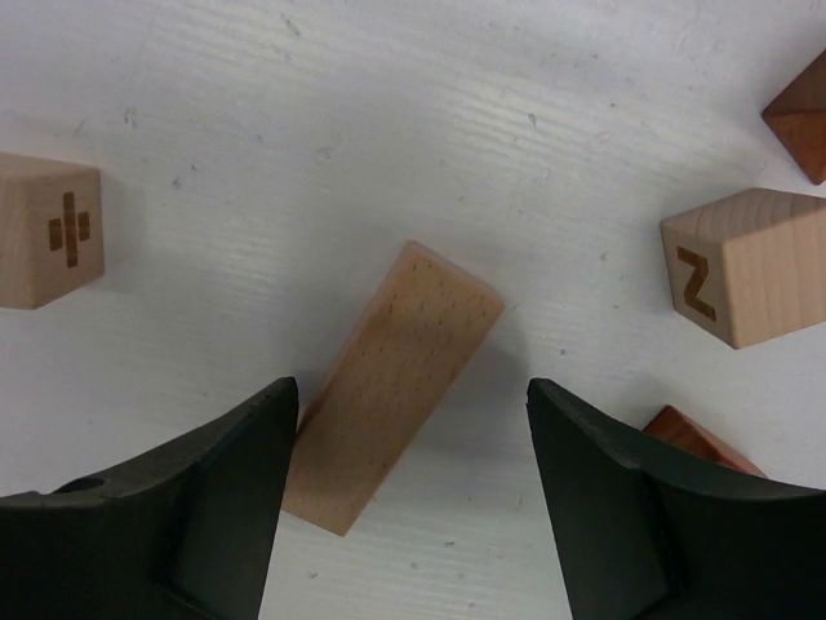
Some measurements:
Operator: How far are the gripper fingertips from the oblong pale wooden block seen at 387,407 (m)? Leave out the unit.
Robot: 0.012
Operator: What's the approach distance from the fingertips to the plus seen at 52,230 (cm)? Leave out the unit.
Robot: 1.2
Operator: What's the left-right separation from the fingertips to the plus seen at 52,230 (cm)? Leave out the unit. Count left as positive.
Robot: 8.8
